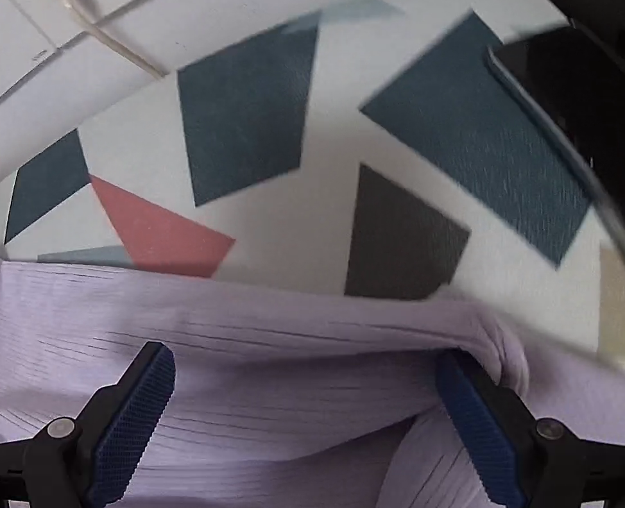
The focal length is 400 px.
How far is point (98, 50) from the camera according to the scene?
0.747 feet

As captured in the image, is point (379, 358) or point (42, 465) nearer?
point (42, 465)

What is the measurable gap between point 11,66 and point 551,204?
0.353 meters

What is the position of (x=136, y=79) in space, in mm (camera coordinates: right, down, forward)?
(-134, -132, 259)

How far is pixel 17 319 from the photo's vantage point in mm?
183

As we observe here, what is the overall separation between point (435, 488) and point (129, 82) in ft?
1.029

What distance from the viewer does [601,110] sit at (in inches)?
5.66

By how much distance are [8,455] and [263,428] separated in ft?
0.286

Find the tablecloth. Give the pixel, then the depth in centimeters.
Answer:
(245, 119), 20.8 centimeters

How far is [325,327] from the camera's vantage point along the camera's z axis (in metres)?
0.125

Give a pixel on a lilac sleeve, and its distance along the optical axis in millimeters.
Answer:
[245, 344], 135 millimeters

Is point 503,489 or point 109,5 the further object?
point 109,5

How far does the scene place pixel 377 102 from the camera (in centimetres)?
18.8

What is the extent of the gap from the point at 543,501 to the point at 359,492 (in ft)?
0.285

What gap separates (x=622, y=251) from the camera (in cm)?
13.1

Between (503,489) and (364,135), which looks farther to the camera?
(364,135)

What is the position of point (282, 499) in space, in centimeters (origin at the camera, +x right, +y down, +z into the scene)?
(-1.1, 9.3, 12.8)

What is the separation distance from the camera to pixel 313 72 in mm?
207

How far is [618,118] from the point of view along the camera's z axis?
0.458 ft
